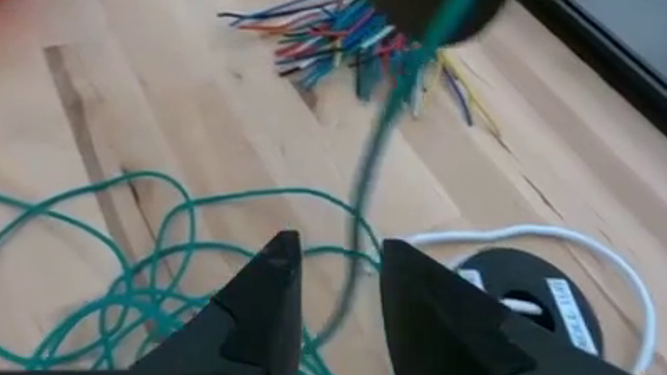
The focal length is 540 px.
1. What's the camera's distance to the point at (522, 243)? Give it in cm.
30.2 cm
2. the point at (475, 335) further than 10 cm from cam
No
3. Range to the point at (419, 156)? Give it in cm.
32.3 cm
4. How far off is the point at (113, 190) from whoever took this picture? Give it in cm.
26.3 cm
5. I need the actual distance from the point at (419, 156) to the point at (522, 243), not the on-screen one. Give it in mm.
73 mm
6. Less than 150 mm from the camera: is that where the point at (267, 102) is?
No
